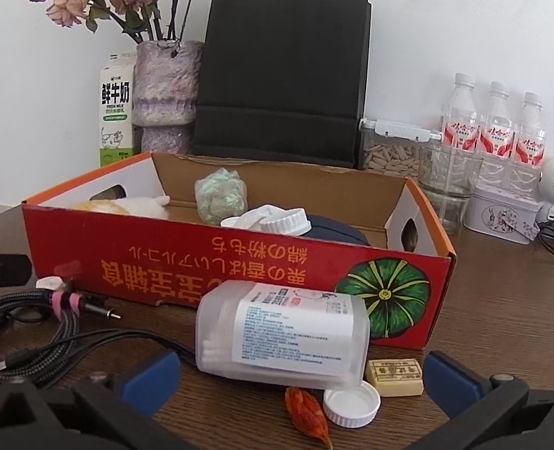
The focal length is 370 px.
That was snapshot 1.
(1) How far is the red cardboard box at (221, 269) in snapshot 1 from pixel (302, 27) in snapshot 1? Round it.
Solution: Taking depth into account, the red cardboard box at (221, 269) in snapshot 1 and pixel (302, 27) in snapshot 1 are 0.42 m apart.
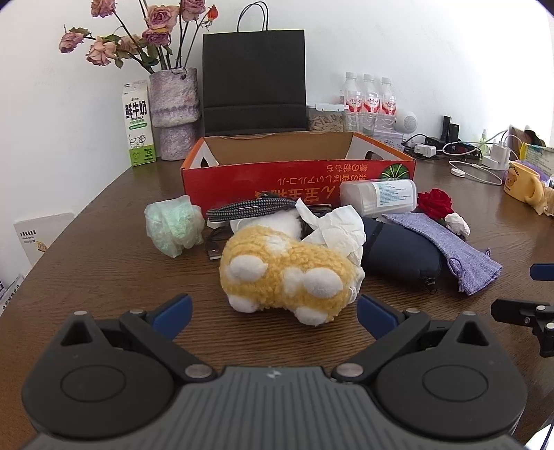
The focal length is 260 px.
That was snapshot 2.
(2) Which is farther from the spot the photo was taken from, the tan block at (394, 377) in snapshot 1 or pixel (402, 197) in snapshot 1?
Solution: Measured from the camera, the farther of the tan block at (394, 377) in snapshot 1 and pixel (402, 197) in snapshot 1 is pixel (402, 197) in snapshot 1.
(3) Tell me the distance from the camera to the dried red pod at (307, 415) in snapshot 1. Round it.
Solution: The distance from the camera to the dried red pod at (307, 415) in snapshot 1 is 0.16 m.
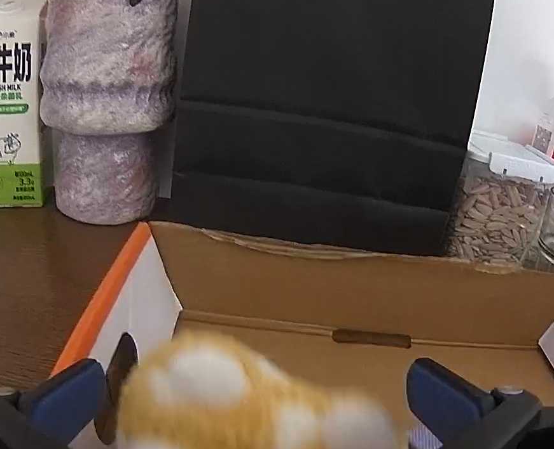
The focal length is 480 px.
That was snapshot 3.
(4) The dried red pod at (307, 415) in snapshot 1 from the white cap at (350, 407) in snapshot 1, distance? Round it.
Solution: Measured in 3D, the distance from the dried red pod at (307, 415) in snapshot 1 to the white cap at (350, 407) in snapshot 1 is 0.02 m.
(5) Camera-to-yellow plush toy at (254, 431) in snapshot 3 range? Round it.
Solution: From where the picture was taken, the yellow plush toy at (254, 431) in snapshot 3 is about 0.11 m away.
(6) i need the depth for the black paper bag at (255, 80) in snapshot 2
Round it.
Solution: In camera coordinates, the black paper bag at (255, 80) in snapshot 2 has a depth of 0.55 m.
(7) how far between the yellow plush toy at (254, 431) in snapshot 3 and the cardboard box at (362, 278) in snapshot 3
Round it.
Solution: Measured in 3D, the distance from the yellow plush toy at (254, 431) in snapshot 3 to the cardboard box at (362, 278) in snapshot 3 is 0.21 m.
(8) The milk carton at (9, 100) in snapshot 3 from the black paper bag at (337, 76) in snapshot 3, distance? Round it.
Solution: The distance of the milk carton at (9, 100) in snapshot 3 from the black paper bag at (337, 76) in snapshot 3 is about 0.32 m.
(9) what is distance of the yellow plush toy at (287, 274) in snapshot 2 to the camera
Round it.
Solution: The yellow plush toy at (287, 274) in snapshot 2 lies at roughly 0.17 m from the camera.
